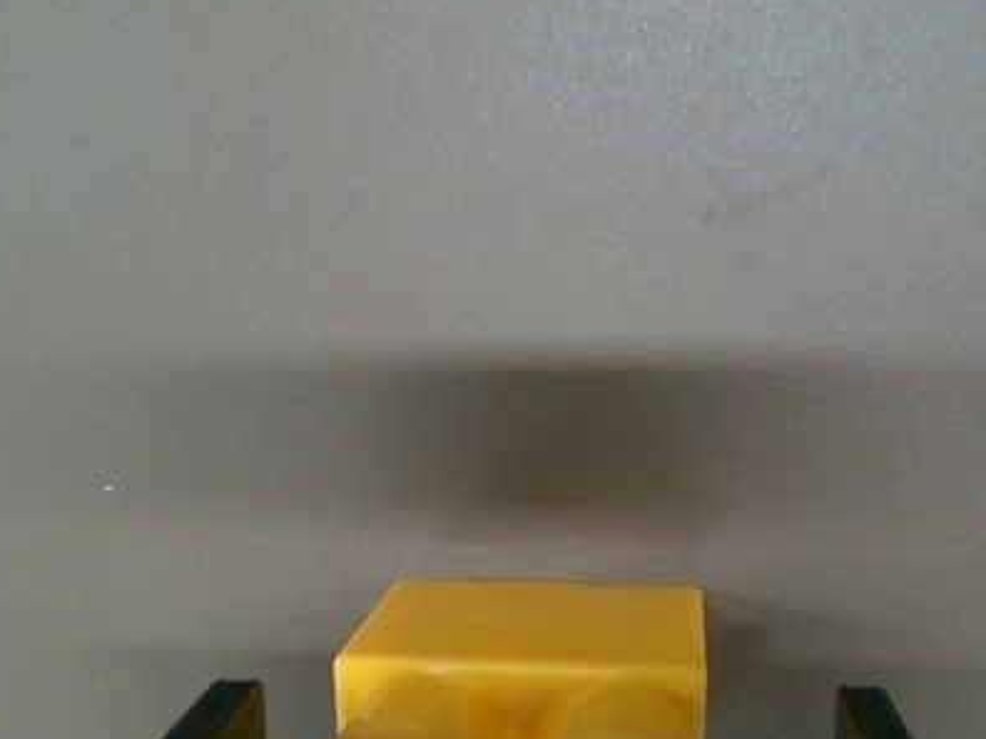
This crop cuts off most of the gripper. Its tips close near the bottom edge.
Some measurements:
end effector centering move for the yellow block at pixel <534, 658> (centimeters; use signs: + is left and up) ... (0.3, 0.9)
